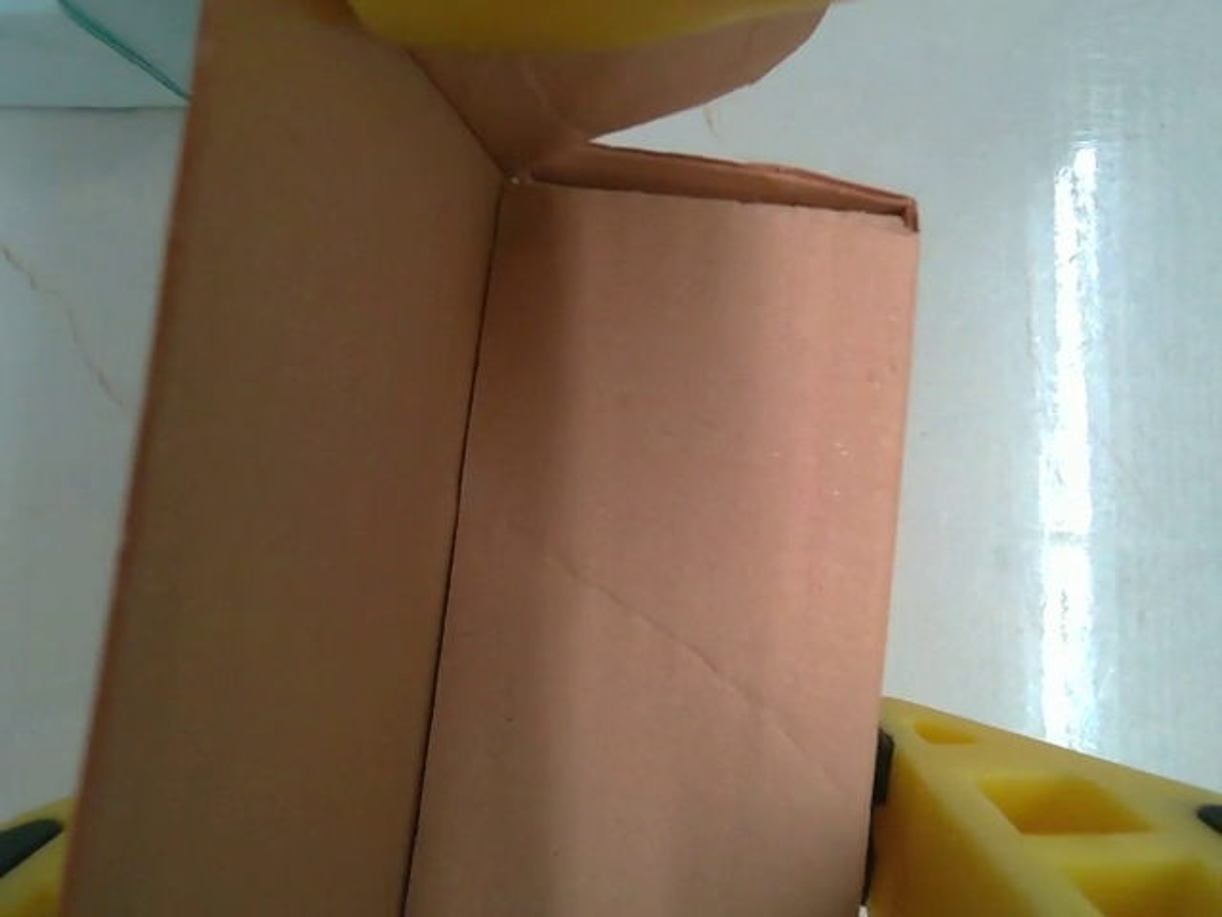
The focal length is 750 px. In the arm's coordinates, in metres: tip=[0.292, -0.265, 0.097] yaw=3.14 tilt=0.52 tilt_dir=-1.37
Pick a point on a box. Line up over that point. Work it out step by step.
Box: at (503, 581)
Where the gripper would land: (624, 737)
Gap right in the image ≈ -0.008 m
Gap up in the image ≈ 0.021 m
Image right, in the arm's axes = (cos(yaw), sin(yaw)) = (cos(3.14), sin(3.14)) = (-1.000, 0.002)
Image up, in the arm's axes = (-sin(yaw), cos(yaw)) = (-0.002, -1.000)
Move = gap right * image right + gap up * image up = -0.008 * (-1.000, 0.002) + 0.021 * (-0.002, -1.000) = (0.008, -0.021) m
New position = tip + move = (0.292, -0.265) + (0.008, -0.021) = (0.300, -0.286) m
Distance to move = sqrt(0.008^2 + (-0.021)^2) = 0.022 m
Already lined up (within 0.02 m)? 0.022 >= 0.02, so no
